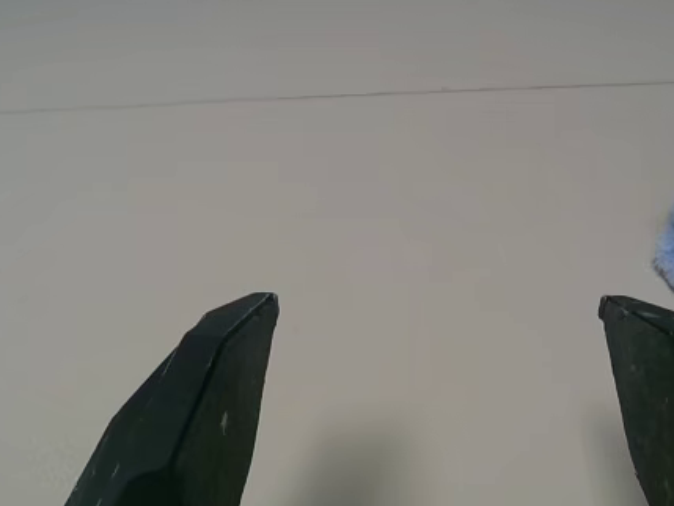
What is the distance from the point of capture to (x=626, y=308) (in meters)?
0.109

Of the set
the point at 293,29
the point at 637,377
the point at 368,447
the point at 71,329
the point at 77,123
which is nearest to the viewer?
the point at 637,377

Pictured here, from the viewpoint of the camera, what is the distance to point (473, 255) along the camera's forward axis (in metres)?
0.219

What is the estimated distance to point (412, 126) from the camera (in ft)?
1.060

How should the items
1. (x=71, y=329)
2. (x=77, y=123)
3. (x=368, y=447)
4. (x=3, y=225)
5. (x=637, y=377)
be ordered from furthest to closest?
(x=77, y=123)
(x=3, y=225)
(x=71, y=329)
(x=368, y=447)
(x=637, y=377)

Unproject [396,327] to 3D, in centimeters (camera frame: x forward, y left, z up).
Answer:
(19.1, -1.9, -2.3)

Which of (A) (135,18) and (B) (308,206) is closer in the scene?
(B) (308,206)

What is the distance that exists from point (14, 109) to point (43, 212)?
176mm

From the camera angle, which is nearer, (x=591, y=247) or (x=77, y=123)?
(x=591, y=247)

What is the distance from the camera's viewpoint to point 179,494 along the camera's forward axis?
7.7cm

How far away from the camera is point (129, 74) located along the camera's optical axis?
456 millimetres

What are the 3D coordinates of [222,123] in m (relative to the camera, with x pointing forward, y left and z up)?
(0.355, 0.065, 0.074)

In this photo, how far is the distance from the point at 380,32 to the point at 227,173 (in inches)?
9.81

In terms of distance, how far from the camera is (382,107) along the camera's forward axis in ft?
1.147

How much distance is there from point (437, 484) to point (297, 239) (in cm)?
12.1

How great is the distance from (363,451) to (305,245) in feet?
0.328

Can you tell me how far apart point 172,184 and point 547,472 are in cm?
21.6

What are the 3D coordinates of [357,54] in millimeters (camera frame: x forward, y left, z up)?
(443, -15, 143)

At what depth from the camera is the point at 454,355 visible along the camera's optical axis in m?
0.177

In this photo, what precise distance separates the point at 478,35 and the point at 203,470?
435mm

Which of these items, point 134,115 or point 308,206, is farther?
point 134,115

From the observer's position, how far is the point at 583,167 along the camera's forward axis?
26.6 cm

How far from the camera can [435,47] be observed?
43.7 cm
